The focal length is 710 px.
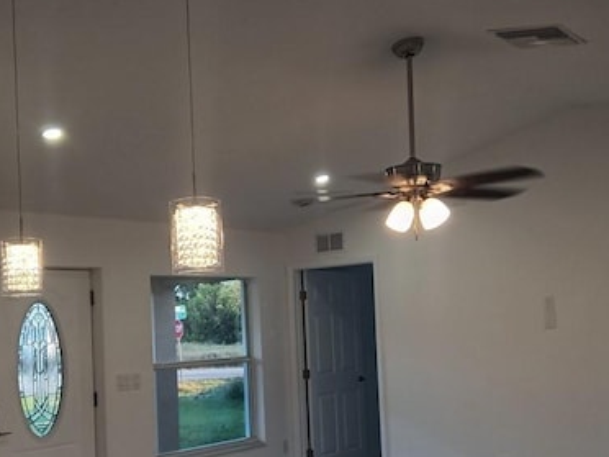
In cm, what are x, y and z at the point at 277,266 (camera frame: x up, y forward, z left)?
(-36, 673, 26)

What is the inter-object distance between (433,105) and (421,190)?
1444mm

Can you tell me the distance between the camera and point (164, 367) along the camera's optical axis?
5623 mm

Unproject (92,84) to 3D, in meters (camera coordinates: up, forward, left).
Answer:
(0.70, 3.48, 1.04)

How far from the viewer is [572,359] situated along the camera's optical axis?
5183 mm

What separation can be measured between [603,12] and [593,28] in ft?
0.68

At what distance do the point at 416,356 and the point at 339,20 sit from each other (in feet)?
11.2

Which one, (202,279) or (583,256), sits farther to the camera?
(202,279)

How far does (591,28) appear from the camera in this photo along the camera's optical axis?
136 inches

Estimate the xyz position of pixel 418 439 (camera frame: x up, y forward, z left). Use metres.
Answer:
(-1.74, 5.86, -0.93)

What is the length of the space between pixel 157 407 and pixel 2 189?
2.17 meters

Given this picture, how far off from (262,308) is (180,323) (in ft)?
2.97

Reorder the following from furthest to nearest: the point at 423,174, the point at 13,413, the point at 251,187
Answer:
the point at 251,187, the point at 13,413, the point at 423,174

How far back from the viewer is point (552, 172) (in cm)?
538

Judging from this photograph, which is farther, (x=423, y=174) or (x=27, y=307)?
(x=27, y=307)

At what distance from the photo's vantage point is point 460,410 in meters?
5.66

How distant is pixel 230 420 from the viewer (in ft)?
20.3

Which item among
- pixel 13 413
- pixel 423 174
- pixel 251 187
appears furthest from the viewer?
pixel 251 187

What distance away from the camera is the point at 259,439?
6317mm

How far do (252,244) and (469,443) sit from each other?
249 centimetres

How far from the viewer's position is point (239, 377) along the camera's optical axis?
637 cm

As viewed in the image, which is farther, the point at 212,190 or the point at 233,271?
the point at 233,271

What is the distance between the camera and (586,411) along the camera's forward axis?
16.7 ft
